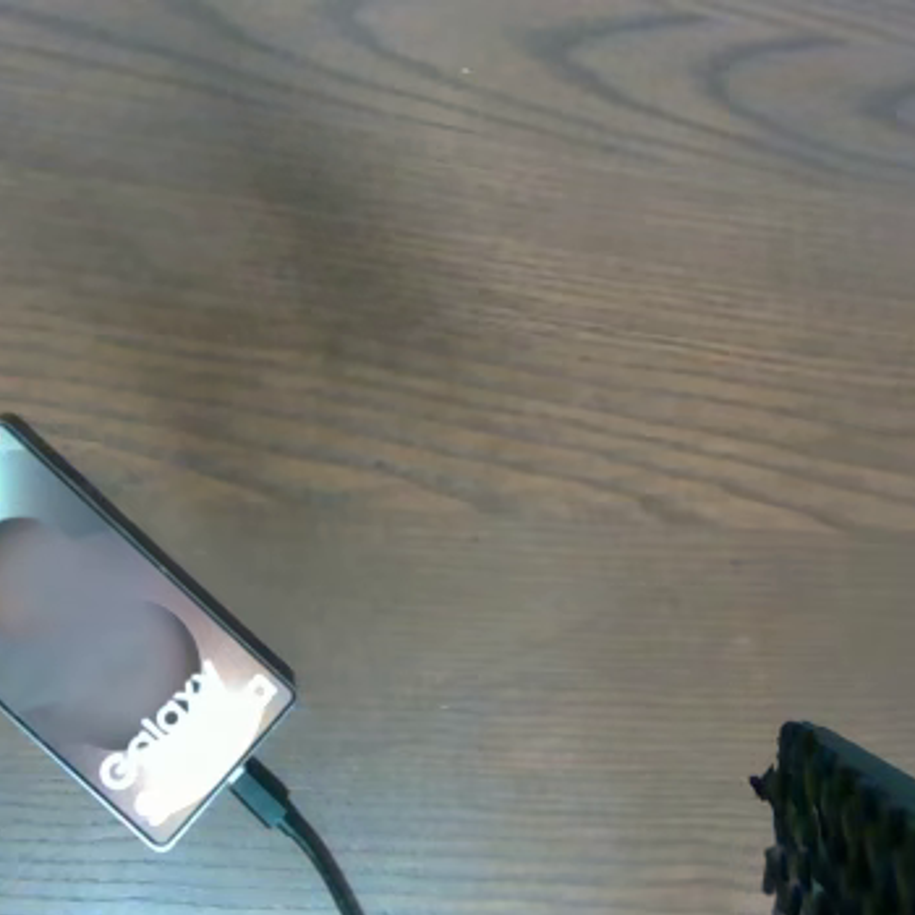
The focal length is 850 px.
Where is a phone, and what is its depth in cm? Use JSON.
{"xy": [14, 565], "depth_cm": 32.9}
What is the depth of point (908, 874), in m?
0.077
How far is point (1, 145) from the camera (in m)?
0.376
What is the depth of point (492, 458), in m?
0.389
